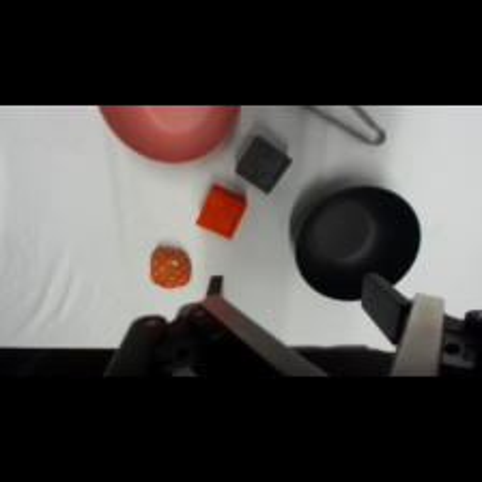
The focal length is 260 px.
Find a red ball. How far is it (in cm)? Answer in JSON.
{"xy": [168, 267], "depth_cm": 40.3}
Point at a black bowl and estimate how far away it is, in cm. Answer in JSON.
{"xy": [356, 239], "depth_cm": 42.6}
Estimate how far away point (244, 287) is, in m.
0.464
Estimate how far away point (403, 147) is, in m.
0.379
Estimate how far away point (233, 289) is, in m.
0.465
